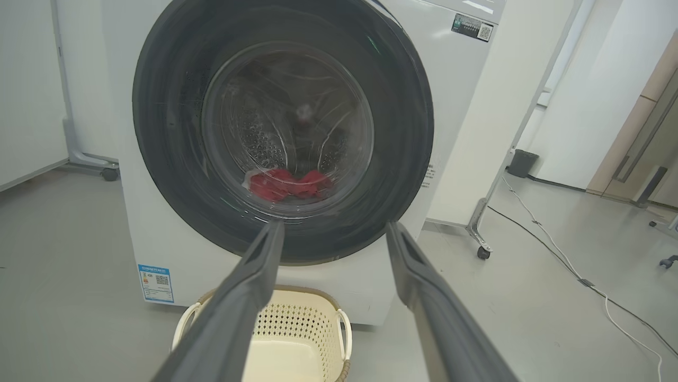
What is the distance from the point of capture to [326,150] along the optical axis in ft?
1.737

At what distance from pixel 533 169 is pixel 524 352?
3.065 meters

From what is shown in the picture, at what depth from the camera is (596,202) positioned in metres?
2.827

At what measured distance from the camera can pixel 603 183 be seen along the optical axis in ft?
9.926

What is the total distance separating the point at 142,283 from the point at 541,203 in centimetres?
276.9

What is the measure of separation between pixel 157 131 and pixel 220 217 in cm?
17.1

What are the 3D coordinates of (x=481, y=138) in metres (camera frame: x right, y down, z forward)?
(0.587, -0.275, 1.070)

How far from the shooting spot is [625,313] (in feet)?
3.283

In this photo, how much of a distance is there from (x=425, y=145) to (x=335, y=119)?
0.587 ft

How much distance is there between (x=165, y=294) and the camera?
1.901ft

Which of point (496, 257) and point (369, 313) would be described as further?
point (496, 257)

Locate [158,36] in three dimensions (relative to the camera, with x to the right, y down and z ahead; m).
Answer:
(-0.247, -0.227, 0.336)

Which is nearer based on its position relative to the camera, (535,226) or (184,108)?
(184,108)

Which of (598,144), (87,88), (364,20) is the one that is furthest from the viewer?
(598,144)

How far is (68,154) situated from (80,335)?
2.921 ft

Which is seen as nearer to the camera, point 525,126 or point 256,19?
point 256,19

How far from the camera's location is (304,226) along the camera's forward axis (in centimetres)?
49.1

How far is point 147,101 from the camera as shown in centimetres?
38.0

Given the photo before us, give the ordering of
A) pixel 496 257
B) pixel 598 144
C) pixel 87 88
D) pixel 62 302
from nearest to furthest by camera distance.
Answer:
pixel 62 302 → pixel 87 88 → pixel 496 257 → pixel 598 144

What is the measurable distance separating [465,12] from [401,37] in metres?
0.114

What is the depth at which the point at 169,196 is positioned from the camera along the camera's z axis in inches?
17.46

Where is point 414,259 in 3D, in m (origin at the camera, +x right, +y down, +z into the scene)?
(0.024, 0.018, 0.083)

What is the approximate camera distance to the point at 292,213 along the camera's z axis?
0.512 meters
